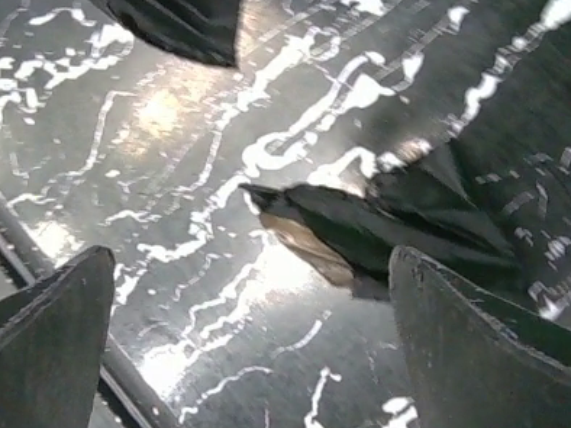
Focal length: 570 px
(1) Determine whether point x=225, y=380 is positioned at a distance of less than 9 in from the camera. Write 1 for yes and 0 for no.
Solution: 0
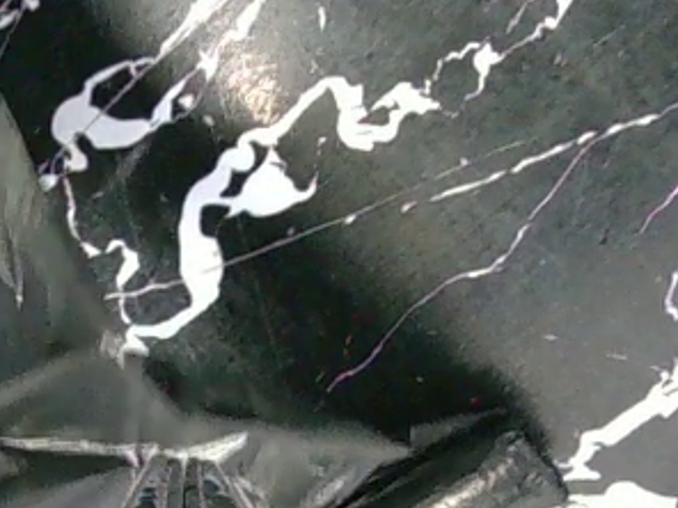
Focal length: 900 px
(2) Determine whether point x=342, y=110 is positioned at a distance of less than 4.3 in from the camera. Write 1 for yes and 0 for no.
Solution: 0
